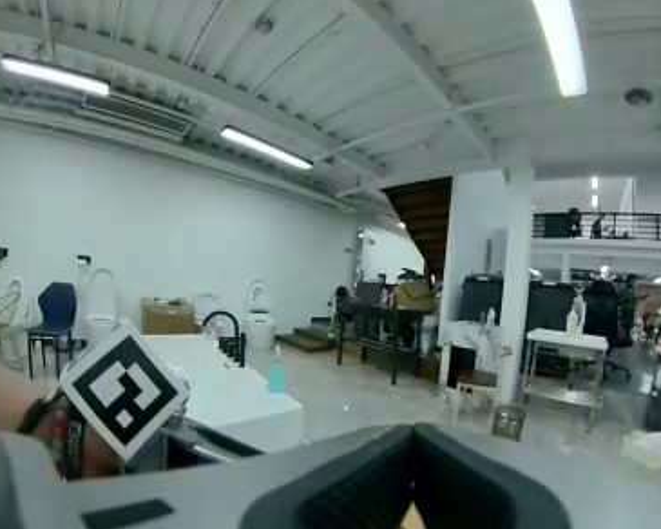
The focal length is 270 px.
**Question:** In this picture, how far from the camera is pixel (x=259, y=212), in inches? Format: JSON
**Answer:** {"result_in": 180.7}

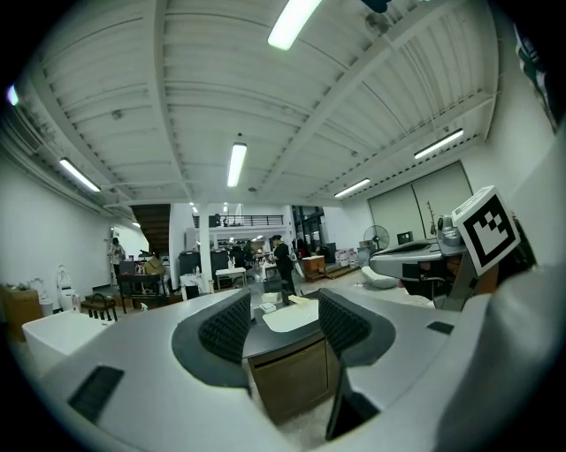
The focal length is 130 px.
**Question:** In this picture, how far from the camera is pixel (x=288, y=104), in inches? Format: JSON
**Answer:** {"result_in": 52.8}

